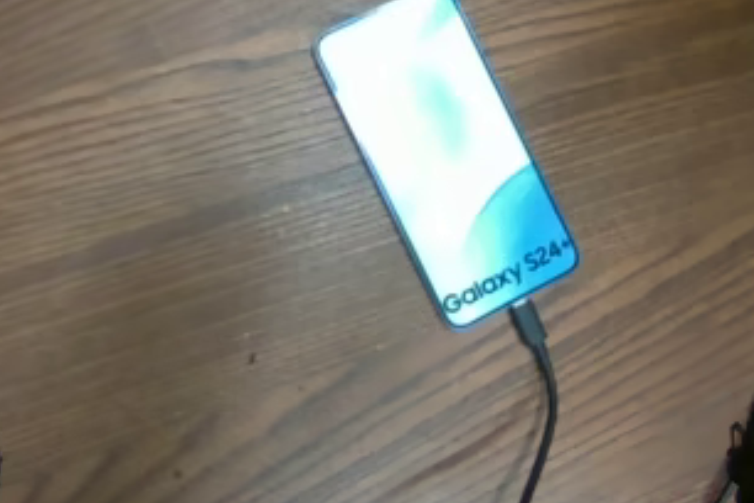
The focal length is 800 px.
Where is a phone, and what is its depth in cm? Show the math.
Position in the image: (484, 230)
Endpoints: (376, 9), (517, 299)
Apparent span = √((517 − 376)² + (299 − 9)²) = 322 px
True span ≈ 15.7 cm
Depth = focal length × true span ÷ apparent span = 800 × 15.7 ÷ 322 = 39.0 cm
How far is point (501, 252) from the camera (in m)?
0.391
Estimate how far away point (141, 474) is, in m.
0.366
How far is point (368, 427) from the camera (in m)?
0.383
